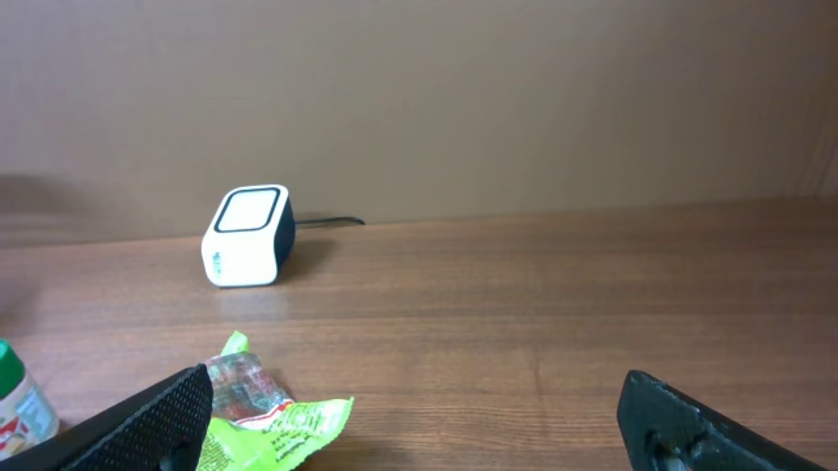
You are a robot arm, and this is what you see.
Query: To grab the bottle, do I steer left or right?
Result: left
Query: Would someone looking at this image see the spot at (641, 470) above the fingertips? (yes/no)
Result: No.
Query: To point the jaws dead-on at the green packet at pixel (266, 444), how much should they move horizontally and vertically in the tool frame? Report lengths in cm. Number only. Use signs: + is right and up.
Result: (-8.9, -14.8)
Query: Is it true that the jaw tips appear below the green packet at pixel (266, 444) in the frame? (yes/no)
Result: No.
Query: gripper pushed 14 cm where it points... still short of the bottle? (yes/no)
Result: No.
